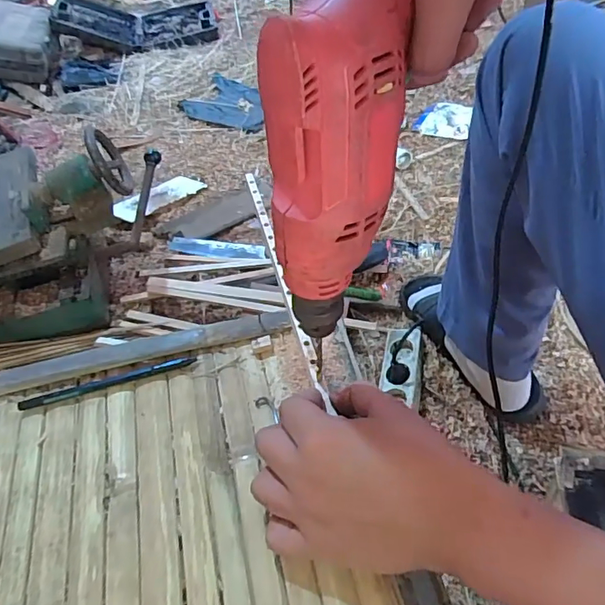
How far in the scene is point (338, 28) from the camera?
19.2cm

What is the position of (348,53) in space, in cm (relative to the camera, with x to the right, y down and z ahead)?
(1.9, -10.1, 19.5)

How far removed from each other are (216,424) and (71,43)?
1933mm

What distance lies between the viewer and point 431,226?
101.9cm

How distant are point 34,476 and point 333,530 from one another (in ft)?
0.72

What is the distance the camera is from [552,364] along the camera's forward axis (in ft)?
2.59

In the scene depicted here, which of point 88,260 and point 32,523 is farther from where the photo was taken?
point 88,260

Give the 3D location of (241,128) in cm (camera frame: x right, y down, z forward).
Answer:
(-16.4, -47.4, 133.2)

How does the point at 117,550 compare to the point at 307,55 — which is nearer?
the point at 307,55

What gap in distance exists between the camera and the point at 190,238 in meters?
1.04

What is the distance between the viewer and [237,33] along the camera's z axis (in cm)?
182.5

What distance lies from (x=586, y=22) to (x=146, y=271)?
2.588ft

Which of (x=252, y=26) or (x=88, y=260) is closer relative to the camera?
(x=88, y=260)

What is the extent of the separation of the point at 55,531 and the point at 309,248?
254 mm

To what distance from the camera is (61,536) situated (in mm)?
337

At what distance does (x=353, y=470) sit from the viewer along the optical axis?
28.4 centimetres

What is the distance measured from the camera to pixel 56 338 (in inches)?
32.61

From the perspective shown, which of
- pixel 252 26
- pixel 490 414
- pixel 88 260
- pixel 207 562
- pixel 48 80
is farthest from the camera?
pixel 252 26

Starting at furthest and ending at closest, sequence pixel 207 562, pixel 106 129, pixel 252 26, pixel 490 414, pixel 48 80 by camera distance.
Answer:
pixel 252 26, pixel 48 80, pixel 106 129, pixel 490 414, pixel 207 562

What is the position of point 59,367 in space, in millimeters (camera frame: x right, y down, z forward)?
(-196, 52, 414)

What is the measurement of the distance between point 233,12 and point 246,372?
2.00 m

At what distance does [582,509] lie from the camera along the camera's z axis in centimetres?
47.9

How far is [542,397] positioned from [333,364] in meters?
0.51
